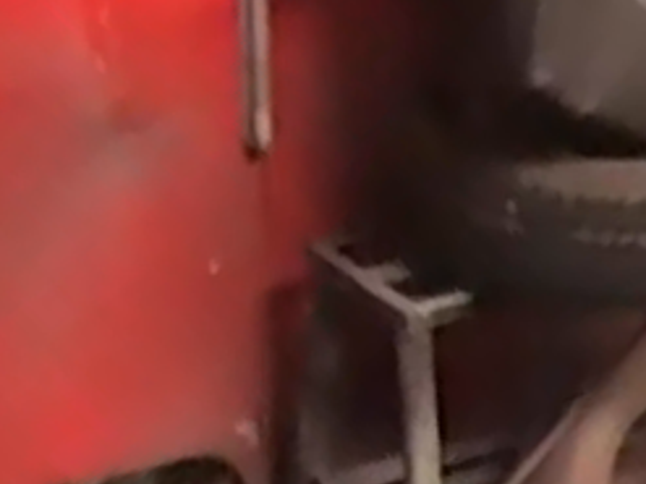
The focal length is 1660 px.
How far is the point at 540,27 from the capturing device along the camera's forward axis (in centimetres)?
191.5

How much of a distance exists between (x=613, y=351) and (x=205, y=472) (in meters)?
0.64

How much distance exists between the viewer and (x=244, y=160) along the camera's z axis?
232.7cm

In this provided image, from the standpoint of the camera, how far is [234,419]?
236.1 centimetres

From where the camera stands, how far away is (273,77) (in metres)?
2.27

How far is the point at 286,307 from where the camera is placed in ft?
7.54

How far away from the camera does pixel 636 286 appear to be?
2.12 m

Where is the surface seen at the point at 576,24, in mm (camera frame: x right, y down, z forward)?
(284, -243, 1894)

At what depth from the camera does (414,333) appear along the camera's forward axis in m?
2.04

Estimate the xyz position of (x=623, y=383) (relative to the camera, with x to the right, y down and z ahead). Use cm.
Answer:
(44.4, 21.0, 247.9)

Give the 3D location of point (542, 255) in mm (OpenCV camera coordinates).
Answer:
(258, 16, 1972)

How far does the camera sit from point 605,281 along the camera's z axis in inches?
81.41

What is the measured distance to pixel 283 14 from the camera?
219.2cm

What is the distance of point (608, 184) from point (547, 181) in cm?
7.4
